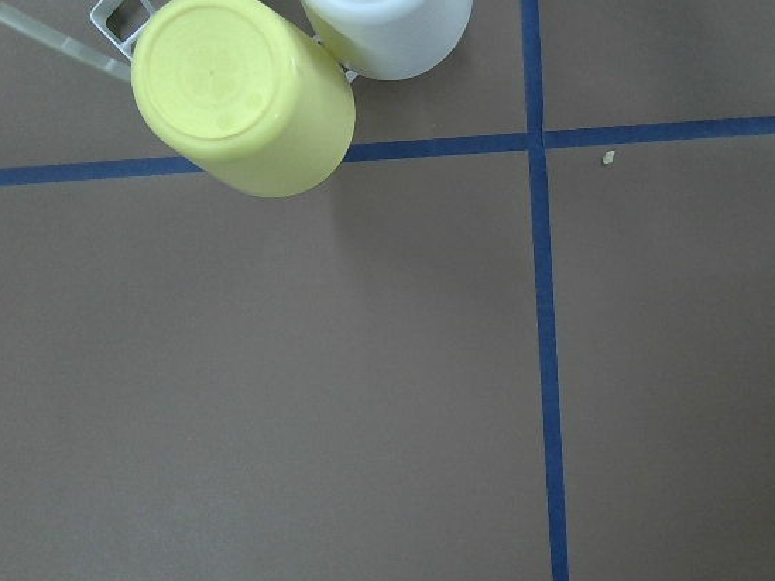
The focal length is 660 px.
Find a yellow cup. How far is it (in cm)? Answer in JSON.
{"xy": [235, 89], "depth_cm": 21.7}
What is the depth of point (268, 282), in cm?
37.9
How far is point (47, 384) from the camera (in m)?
0.39
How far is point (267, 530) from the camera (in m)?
0.39
